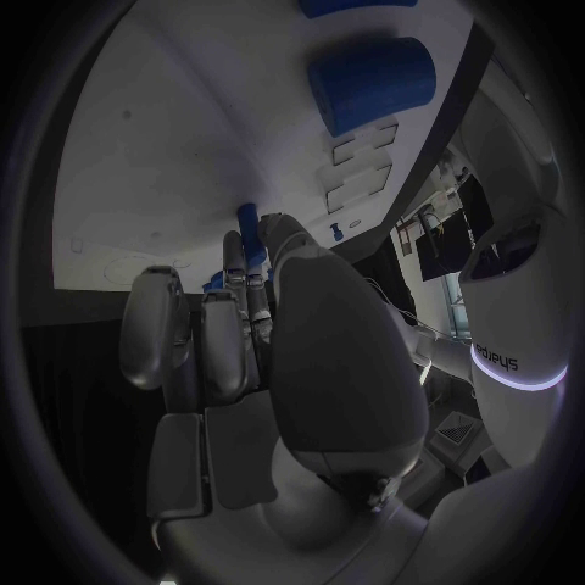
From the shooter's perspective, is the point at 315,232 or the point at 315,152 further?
the point at 315,232

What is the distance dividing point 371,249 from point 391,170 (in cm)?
47.8

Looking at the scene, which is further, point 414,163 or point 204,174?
point 414,163

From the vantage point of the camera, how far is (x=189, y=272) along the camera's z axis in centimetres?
19.8

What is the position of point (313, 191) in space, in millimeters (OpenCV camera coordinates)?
(25, -79, 150)

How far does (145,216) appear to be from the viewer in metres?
0.080

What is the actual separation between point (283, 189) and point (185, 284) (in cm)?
19.1

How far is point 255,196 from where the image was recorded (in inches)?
4.69

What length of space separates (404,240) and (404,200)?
2907 mm

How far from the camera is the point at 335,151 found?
9.8 cm

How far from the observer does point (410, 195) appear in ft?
0.799

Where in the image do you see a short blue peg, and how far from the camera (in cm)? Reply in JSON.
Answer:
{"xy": [249, 233], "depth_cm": 11.9}

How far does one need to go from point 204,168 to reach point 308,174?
0.085 meters

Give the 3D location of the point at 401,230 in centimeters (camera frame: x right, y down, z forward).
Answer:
(193.5, -83.3, 234.4)

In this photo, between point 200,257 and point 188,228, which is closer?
point 188,228

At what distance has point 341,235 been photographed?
0.223 m

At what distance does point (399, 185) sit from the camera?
19.3 centimetres

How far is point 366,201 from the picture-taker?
195 mm
